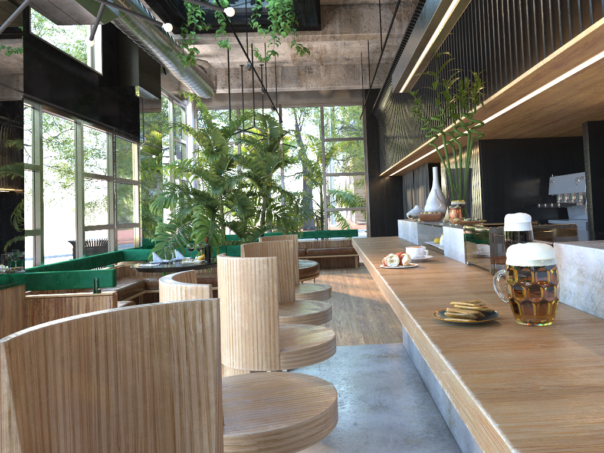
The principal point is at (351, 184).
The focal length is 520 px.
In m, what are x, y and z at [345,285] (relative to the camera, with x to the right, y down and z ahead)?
(-0.10, 1.74, 9.04)

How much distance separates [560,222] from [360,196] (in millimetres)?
6996

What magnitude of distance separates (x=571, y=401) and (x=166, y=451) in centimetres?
85

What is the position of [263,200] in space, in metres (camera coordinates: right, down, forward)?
(-1.45, 0.26, 8.55)

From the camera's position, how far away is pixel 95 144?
7.27 meters

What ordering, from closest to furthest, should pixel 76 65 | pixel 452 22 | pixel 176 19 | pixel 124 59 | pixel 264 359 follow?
pixel 264 359 → pixel 452 22 → pixel 76 65 → pixel 176 19 → pixel 124 59

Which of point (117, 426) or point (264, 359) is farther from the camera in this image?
point (264, 359)

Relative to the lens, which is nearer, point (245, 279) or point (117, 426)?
point (117, 426)

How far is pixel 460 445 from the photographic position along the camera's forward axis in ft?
8.19

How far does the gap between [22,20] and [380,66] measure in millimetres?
7587

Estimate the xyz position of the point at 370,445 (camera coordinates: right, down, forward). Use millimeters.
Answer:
(91, 1281, 2577)

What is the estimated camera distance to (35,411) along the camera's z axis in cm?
90

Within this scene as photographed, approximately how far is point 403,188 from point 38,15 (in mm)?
7661

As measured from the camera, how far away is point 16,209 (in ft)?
15.3

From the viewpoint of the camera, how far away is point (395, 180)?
1197 centimetres

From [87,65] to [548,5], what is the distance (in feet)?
19.6

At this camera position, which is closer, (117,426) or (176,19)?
(117,426)

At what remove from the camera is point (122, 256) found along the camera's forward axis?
24.9 ft

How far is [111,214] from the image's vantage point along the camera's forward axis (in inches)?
301

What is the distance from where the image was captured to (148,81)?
8.24 metres

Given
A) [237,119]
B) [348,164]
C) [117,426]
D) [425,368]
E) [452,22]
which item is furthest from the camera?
[348,164]

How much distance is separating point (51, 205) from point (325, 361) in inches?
159

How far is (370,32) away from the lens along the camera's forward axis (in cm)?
802
